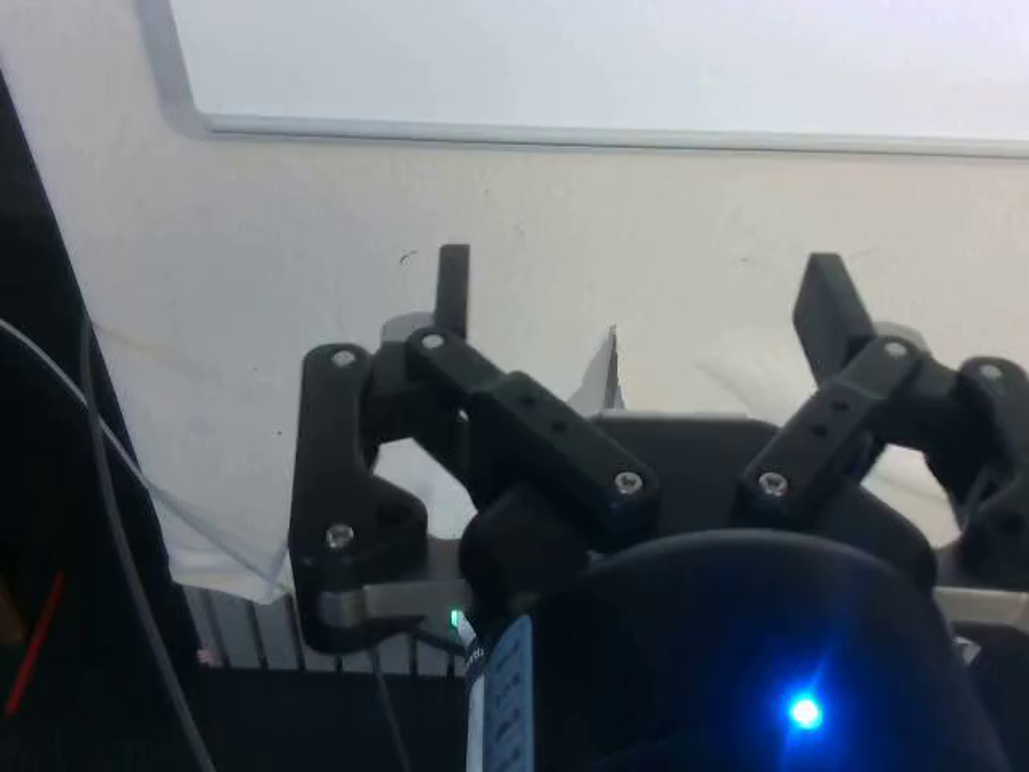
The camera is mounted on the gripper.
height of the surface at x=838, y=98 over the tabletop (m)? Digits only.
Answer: 0.000
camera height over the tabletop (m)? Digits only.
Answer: 0.509
